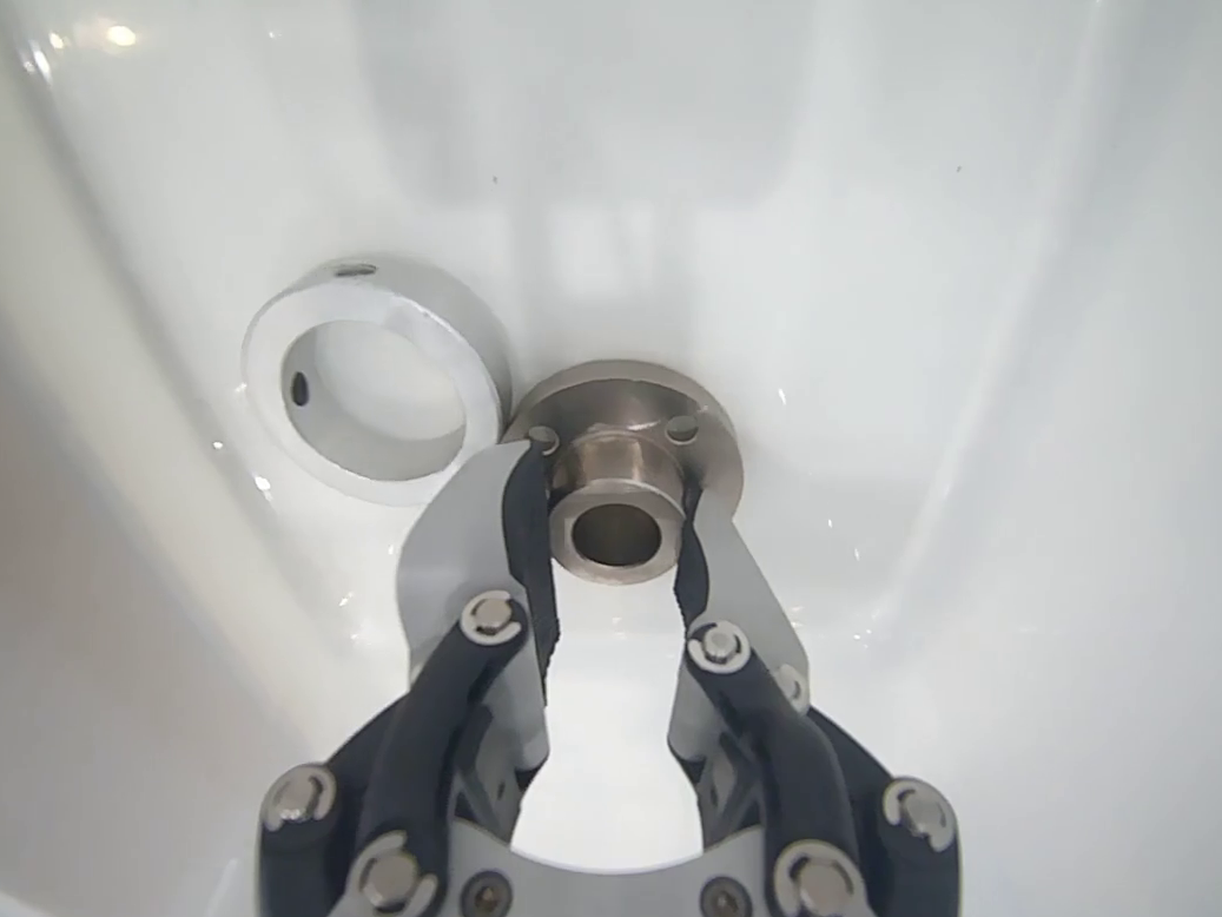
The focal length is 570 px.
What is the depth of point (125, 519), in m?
0.153
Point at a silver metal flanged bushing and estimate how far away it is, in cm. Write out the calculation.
Position in the image: (623, 433)
Endpoints: (550, 497), (730, 424)
Span in pixels = √((730 - 550)² + (497 - 424)²) = 194 px
True span ≈ 4.1 cm
Distance = focal length · true span / span in pixels = 570 · 4.1 / 194 = 12.0 cm
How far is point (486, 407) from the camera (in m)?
0.117
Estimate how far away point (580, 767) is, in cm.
23.5
